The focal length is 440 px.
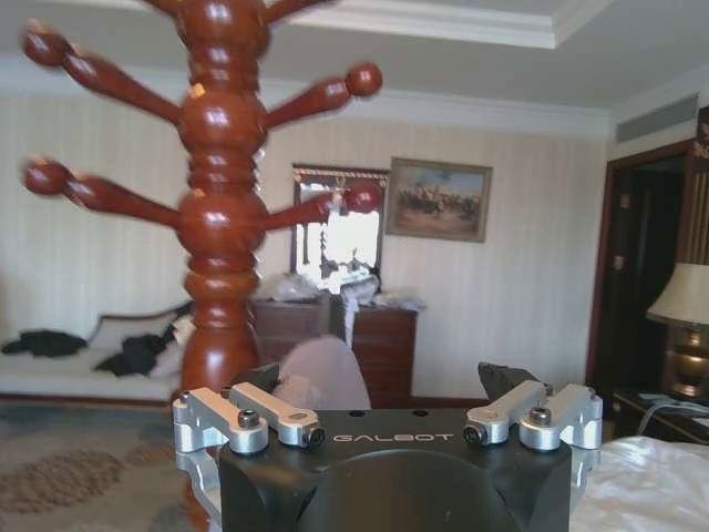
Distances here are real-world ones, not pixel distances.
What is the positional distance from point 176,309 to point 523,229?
2.840 metres

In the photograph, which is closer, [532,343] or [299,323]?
[299,323]

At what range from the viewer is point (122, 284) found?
133.50 inches

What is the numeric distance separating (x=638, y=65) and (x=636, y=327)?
1969mm

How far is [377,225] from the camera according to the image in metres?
3.457

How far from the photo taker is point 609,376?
3544mm

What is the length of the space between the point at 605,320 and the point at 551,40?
87.45 inches

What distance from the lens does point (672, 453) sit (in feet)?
5.037

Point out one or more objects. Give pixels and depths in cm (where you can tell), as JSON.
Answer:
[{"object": "clothes", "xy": [324, 376]}, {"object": "stand", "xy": [223, 222], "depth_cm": 39.1}]

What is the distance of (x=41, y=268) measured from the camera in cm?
333.7

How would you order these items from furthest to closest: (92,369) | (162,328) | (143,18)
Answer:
(162,328)
(92,369)
(143,18)

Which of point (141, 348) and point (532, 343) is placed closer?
point (141, 348)

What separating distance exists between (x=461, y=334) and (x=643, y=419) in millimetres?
1552

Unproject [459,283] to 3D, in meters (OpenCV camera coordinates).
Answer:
(0.845, 0.098, 3.581)

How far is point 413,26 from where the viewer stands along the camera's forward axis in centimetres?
242.4

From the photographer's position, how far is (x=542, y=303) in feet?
11.937

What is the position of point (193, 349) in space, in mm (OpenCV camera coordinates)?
(-153, 74, 409)

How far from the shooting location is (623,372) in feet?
11.542
